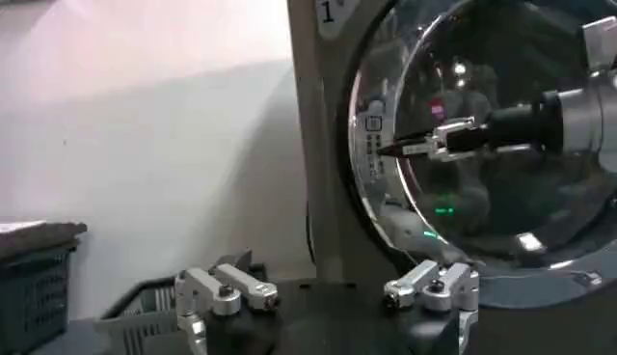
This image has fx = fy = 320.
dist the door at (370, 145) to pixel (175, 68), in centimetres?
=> 109.5
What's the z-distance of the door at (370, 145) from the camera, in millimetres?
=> 450
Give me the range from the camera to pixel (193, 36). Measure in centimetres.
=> 125.7
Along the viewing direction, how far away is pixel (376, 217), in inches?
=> 18.1
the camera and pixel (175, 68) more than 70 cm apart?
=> yes
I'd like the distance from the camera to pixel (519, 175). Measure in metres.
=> 0.586
